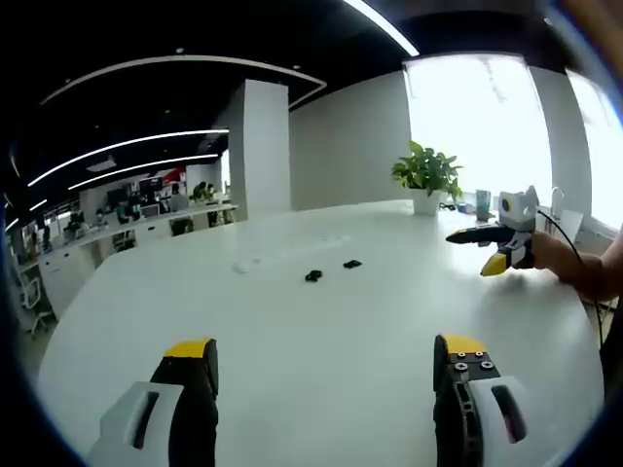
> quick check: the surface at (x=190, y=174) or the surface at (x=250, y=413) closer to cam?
The surface at (x=250, y=413).
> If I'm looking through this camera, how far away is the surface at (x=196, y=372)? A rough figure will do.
6 cm.
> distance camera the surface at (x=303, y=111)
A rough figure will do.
315 cm.
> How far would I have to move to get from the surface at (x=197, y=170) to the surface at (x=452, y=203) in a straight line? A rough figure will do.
634 cm.
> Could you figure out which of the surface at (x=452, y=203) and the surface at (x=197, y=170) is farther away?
The surface at (x=197, y=170).
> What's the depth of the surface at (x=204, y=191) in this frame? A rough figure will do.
435 cm.
